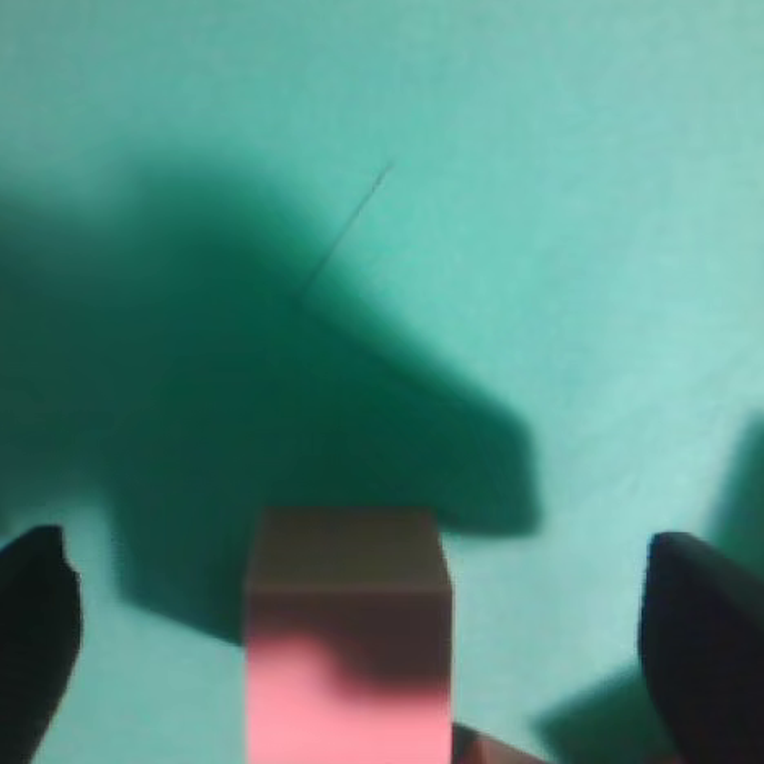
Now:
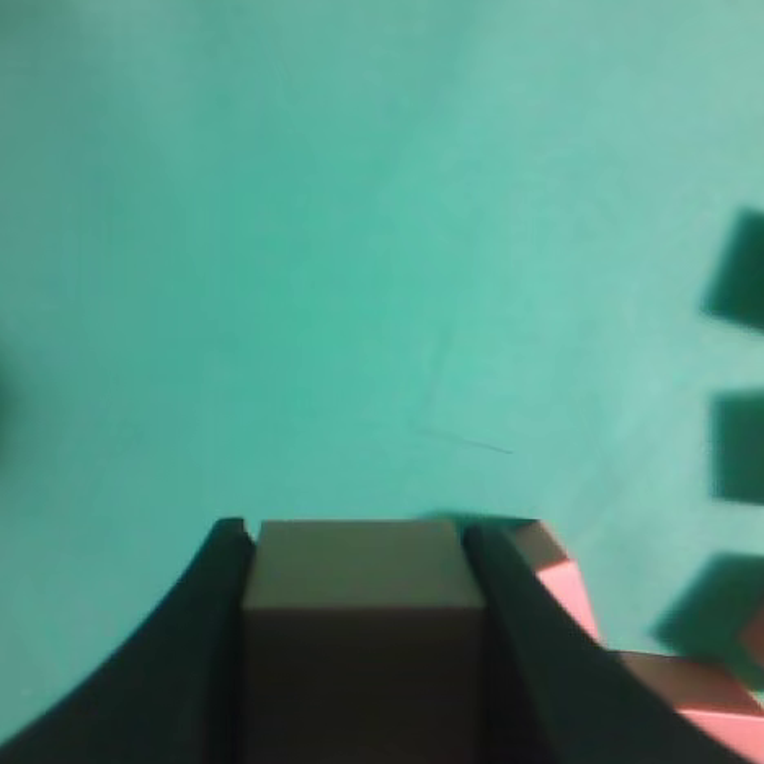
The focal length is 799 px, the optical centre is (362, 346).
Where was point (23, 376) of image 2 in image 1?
out of view
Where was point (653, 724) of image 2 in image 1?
on the gripper
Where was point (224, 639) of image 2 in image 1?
on the gripper
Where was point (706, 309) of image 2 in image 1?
out of view
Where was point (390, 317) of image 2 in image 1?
[311, 118]
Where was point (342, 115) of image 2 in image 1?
out of view
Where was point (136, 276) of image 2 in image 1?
out of view
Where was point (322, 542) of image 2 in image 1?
moved
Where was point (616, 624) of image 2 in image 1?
[480, 698]
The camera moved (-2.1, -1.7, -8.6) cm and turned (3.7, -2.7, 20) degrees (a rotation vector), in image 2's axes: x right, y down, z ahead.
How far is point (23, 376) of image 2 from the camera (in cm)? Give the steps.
Match in image 1: out of view, so can't triangulate
Depth ≈ 22.1 cm
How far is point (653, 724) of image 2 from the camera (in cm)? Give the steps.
Match in image 1: it moves with the camera, so can't triangulate
Depth ≈ 7.1 cm
